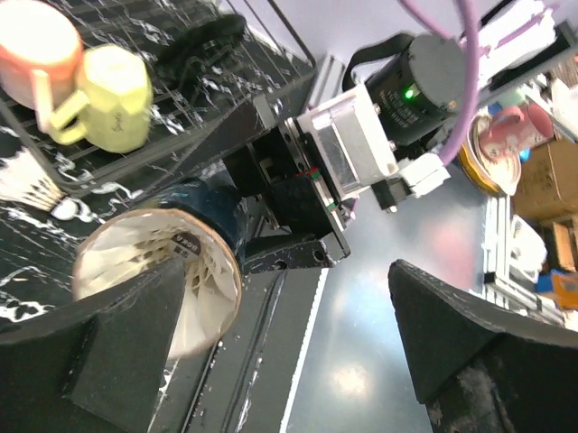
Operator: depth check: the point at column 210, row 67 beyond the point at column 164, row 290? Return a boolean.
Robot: true
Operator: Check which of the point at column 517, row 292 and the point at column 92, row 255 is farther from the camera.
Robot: It's the point at column 517, row 292.
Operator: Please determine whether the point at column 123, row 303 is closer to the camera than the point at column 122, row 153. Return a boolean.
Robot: true
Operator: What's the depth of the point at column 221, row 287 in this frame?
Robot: 0.149 m from the camera.
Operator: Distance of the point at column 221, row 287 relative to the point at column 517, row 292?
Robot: It's about 0.821 m.
